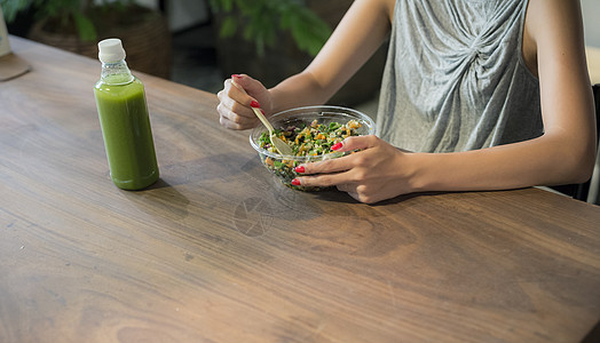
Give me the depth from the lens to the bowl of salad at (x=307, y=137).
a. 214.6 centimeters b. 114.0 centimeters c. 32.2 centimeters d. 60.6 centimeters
b.
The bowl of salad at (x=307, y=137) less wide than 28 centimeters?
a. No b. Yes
b.
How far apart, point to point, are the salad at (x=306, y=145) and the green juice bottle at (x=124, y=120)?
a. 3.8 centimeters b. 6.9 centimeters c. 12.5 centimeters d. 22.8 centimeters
d.
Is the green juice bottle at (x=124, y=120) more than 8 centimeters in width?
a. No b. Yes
a.
